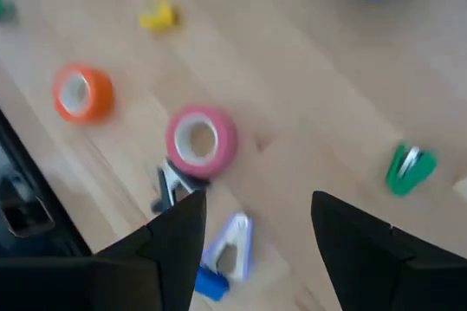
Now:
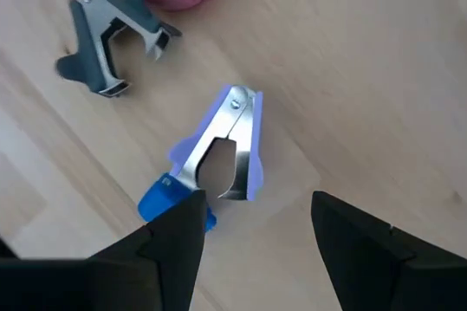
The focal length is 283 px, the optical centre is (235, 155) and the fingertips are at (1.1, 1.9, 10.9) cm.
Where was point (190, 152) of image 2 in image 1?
[213, 252]
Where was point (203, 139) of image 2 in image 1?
[220, 245]
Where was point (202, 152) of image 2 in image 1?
[220, 252]
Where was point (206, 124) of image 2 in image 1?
[221, 234]
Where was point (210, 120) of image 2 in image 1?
[223, 233]
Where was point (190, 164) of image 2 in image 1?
[213, 259]
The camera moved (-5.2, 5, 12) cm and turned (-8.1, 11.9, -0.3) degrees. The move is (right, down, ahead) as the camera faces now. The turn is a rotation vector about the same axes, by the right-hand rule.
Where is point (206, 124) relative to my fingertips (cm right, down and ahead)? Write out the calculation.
Same point in image 1: (221, 234)
Lens distortion: small
Without the rotation = (221, 234) rotated by (8.1, -11.9, 0.3) degrees = (161, 194)
Shift in y = 194 − 124 = 70 px
Pixels from centre = 194 − 155 = 39 px
Depth = (focal length × move down − pixels from centre × move ahead) ÷ shift = (283 × 5 − 39 × 12) ÷ 70 = (1415 − 468) ÷ 70 = 947 ÷ 70 = 13.5 cm
Right of the camera = (x − centre x) × depth ÷ focal length = (206 − 235) × 13.5 ÷ 283 = -1.4 cm
Down from the camera = (y − centre y) × depth ÷ focal length = (124 − 155) × 13.5 ÷ 283 = -1.5 cm
Offset = (right, down, depth) − fingertips = (-1.4, -1.5, 13.5) − (1.1, 1.9, 10.9) = (-2.5, -3.4, 2.6) cm
Between the fingers? no
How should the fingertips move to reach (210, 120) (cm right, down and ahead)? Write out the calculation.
Same point in image 1: (223, 233)
Lens distortion: small
Without the rotation = (223, 233) rotated by (8.1, -11.9, 0.3) degrees = (164, 193)
Shift in y = 193 − 120 = 73 px
Pixels from centre = 193 − 155 = 38 px
Depth = (focal length × move down − pixels from centre × move ahead) ÷ shift = (283 × 5 − 38 × 12) ÷ 73 = (1415 − 456) ÷ 73 = 959 ÷ 73 = 13.1 cm
Right of the camera = (x − centre x) × depth ÷ focal length = (210 − 235) × 13.1 ÷ 283 = -1.2 cm
Down from the camera = (y − centre y) × depth ÷ focal length = (120 − 155) × 13.1 ÷ 283 = -1.6 cm
Offset = (right, down, depth) − fingertips = (-1.2, -1.6, 13.1) − (1.1, 1.9, 10.9) = (-2.3, -3.5, 2.2) cm
Between the fingers? no
